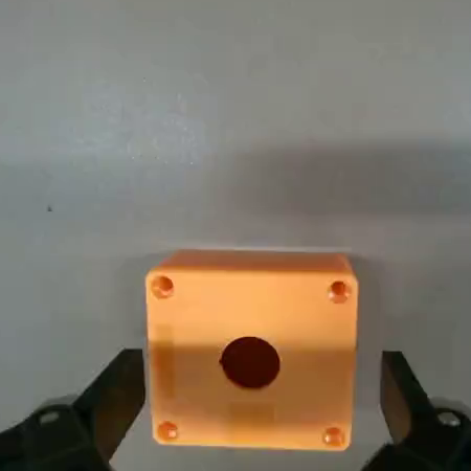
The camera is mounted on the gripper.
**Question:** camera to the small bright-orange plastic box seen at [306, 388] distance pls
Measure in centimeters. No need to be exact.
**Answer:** 15 centimeters

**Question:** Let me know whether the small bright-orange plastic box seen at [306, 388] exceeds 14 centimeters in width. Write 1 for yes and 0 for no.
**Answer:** 0

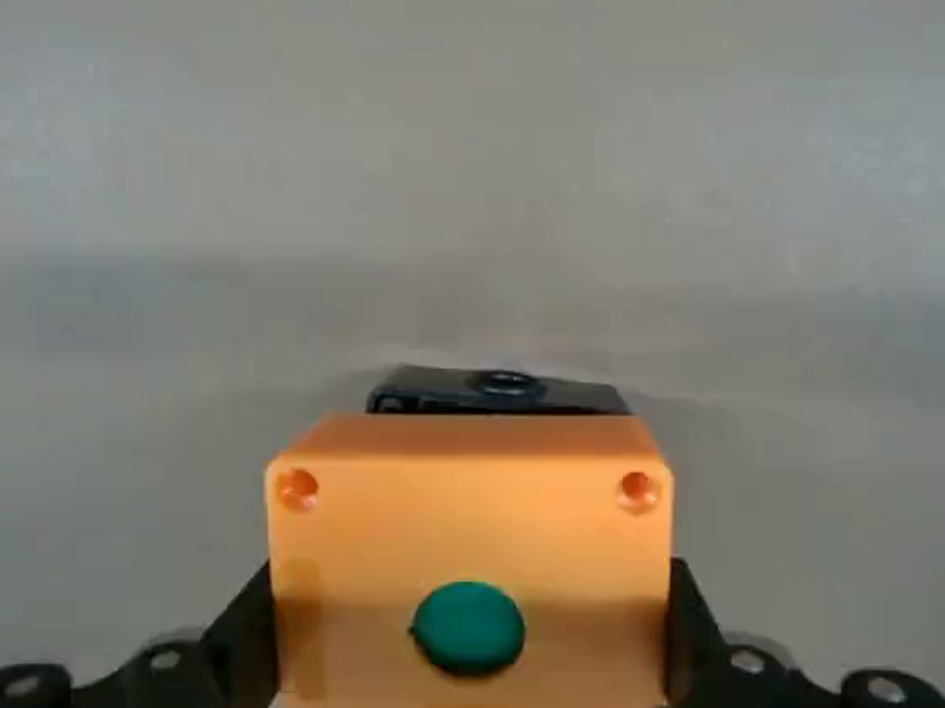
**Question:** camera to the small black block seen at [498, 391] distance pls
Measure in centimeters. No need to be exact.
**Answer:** 18 centimeters

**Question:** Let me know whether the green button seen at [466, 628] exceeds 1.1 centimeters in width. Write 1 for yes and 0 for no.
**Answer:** 1

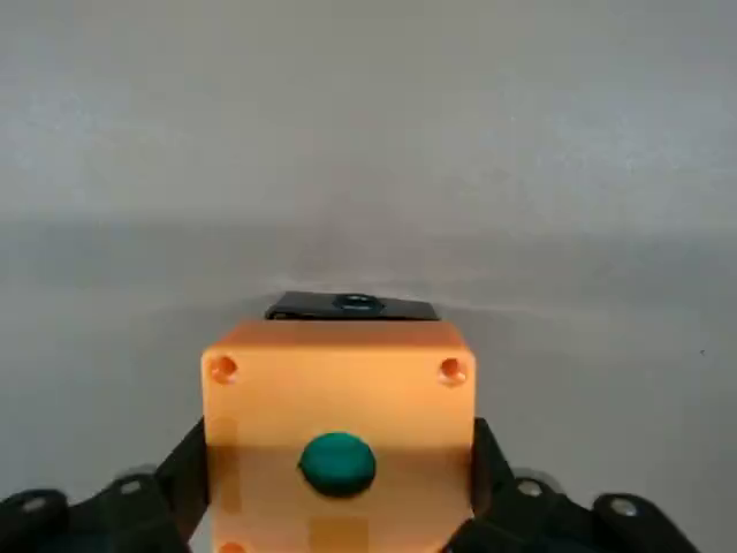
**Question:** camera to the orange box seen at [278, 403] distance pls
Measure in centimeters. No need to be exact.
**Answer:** 12 centimeters

